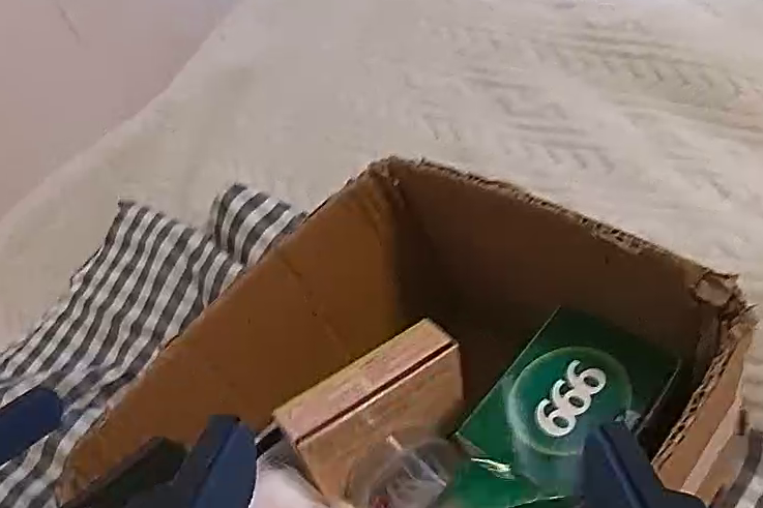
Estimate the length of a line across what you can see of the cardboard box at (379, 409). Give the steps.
Actual span ≈ 9.1 cm
Endpoints: (300, 458), (459, 361)
Span in pixels = sqrt((459 - 300)^2 + (458 - 361)^2) = 186 px
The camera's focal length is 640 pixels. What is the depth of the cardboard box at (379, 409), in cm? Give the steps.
Distance = focal length * actual span / span in pixels = 640 * 9.1 / 186 = 31.3 cm
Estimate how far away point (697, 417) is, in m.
0.208
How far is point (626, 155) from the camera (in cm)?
43.9
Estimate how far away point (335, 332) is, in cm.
36.0
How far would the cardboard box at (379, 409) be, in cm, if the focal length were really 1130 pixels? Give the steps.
Distance = focal length * actual span / span in pixels = 1130 * 9.1 / 186 = 55.3 cm
